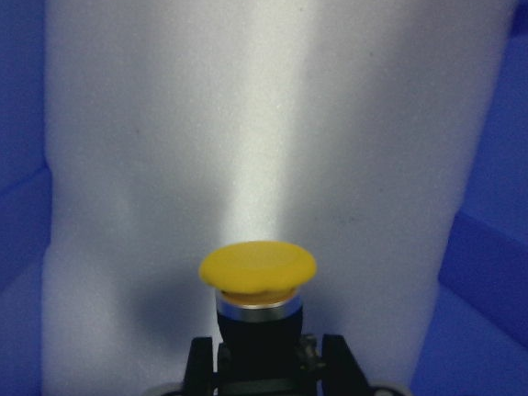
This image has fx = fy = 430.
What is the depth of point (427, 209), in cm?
18.6
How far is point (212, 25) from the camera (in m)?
0.157
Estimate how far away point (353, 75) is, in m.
0.167
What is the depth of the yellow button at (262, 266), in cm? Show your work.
True size ≈ 4.0 cm
Endpoints: (199, 271), (315, 263)
Apparent size = √((315 - 199)² + (271 - 263)²) = 116 px
Distance = focal length × true size / apparent size = 430 × 4.0 / 116 = 14.8 cm
